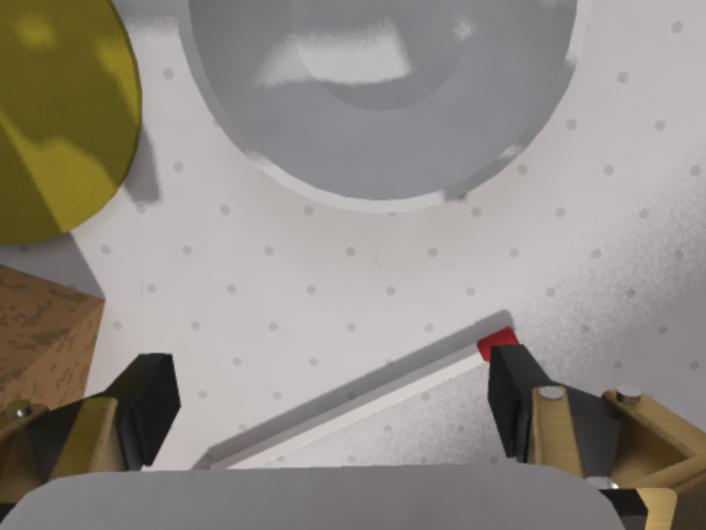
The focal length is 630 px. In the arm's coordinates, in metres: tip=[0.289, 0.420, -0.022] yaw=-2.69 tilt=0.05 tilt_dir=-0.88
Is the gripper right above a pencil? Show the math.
Pencil: pixel (369, 402)
Going straight down, the gripper lands at: (341, 311)
Gap right in the image ≈ 0.007 m
Gap up in the image ≈ -0.028 m
Image right, in the arm's axes = (cos(yaw), sin(yaw)) = (cos(-2.69), sin(-2.69)) = (-0.900, -0.436)
Image up, in the arm's axes = (-sin(yaw), cos(yaw)) = (0.436, -0.900)
Move = gap right × image right + gap up × image up = 0.007 × (-0.900, -0.436) + (-0.028) × (0.436, -0.900) = (-0.019, 0.022) m
New position = tip + move = (0.289, 0.420) + (-0.019, 0.022) = (0.270, 0.442) m
Length of the move = √((-0.019)² + 0.022²) = 0.029 m
Lined up (within 0.02 m)? 0.029 ≥ 0.02, so no
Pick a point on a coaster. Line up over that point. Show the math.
Coaster: pixel (16, 108)
Going straight down, the gripper lands at: (341, 311)
Gap right in the image ≈ -0.083 m
Gap up in the image ≈ 0.060 m
Image right, in the arm's axes = (cos(yaw), sin(yaw)) = (cos(-2.69), sin(-2.69)) = (-0.900, -0.436)
Image up, in the arm's axes = (-sin(yaw), cos(yaw)) = (0.436, -0.900)
Move = gap right × image right + gap up × image up = -0.083 × (-0.900, -0.436) + 0.060 × (0.436, -0.900) = (0.101, -0.018) m
New position = tip + move = (0.289, 0.420) + (0.101, -0.018) = (0.390, 0.402) m
Length of the move = √(0.101² + (-0.018)²) = 0.103 m
Lined up already (within 0.02 m)? 0.103 ≥ 0.02, so no
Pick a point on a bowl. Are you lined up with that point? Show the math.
Bowl: pixel (382, 80)
Going straight down, the gripper lands at: (341, 311)
Gap right in the image ≈ 0.014 m
Gap up in the image ≈ 0.065 m
Image right, in the arm's axes = (cos(yaw), sin(yaw)) = (cos(-2.69), sin(-2.69)) = (-0.900, -0.436)
Image up, in the arm's axes = (-sin(yaw), cos(yaw)) = (0.436, -0.900)
Move = gap right × image right + gap up × image up = 0.014 × (-0.900, -0.436) + 0.065 × (0.436, -0.900) = (0.016, -0.065) m
New position = tip + move = (0.289, 0.420) + (0.016, -0.065) = (0.305, 0.355) m
Length of the move = √(0.016² + (-0.065)²) = 0.067 m
Lined up (within 0.02 m)? 0.067 ≥ 0.02, so no
